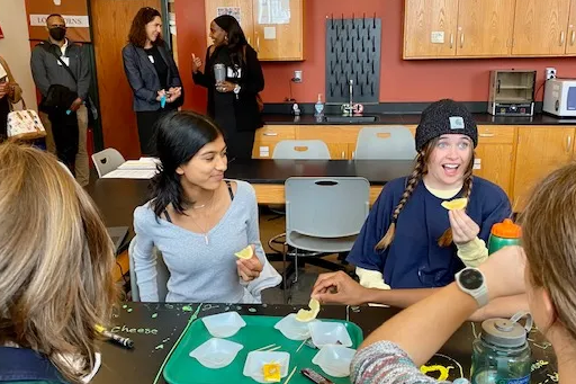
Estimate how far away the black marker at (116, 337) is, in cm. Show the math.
Edges: (95, 328), (133, 347)
Real size across the line of sight ≈ 10.6 cm
Size in pixels = √((133 - 95)² + (347 - 328)²) = 42 px
Focal length ≈ 530 px
Distance = focal length · real size / size in pixels = 530 · 10.6 / 42 = 133.8 cm
